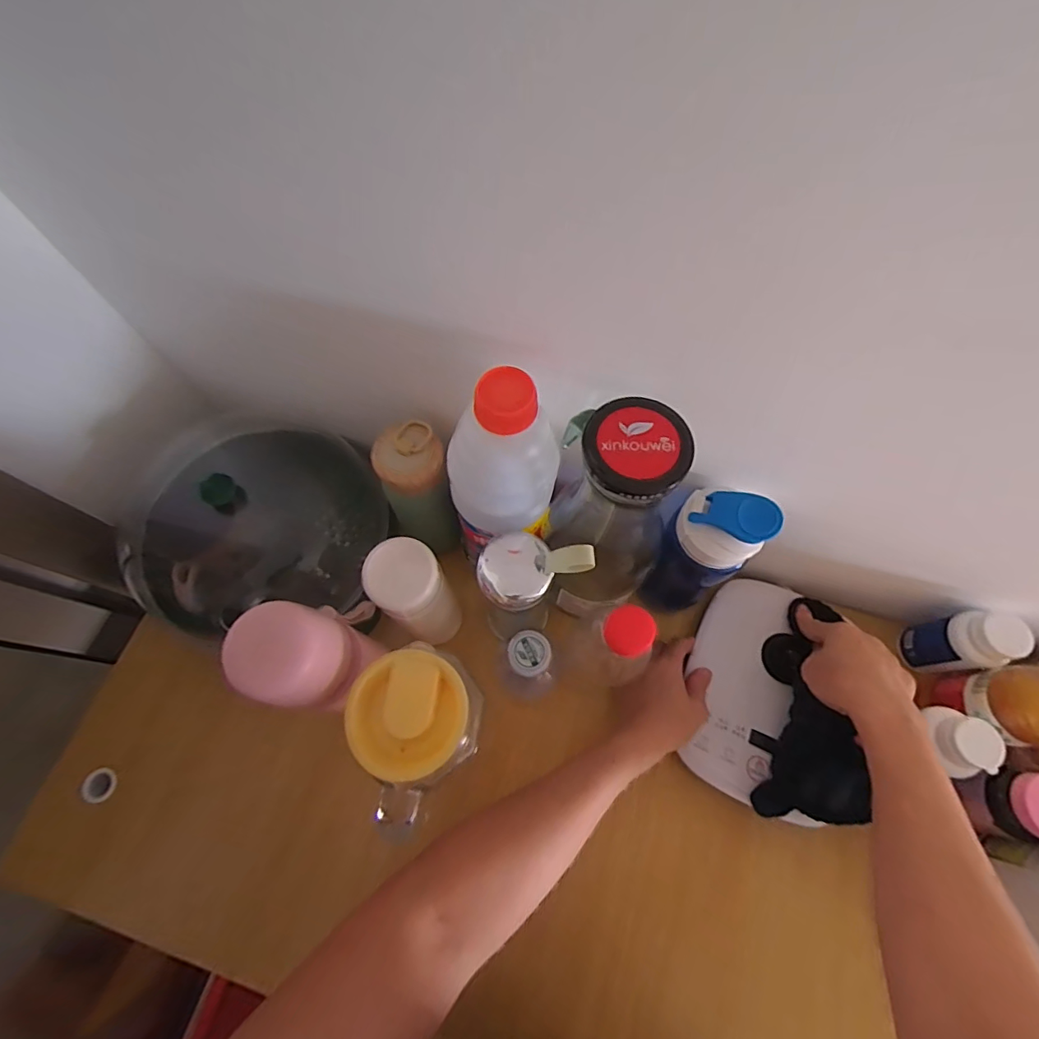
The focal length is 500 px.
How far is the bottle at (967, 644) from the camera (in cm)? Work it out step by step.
Endpoints: (899, 644), (1034, 636)
Real span ≈ 12.5 cm
Apparent span = sqrt((1034 - 899)^2 + (644 - 636)^2) = 135 px
Depth = focal length * real span / apparent span = 500 * 12.5 / 135 = 46.3 cm
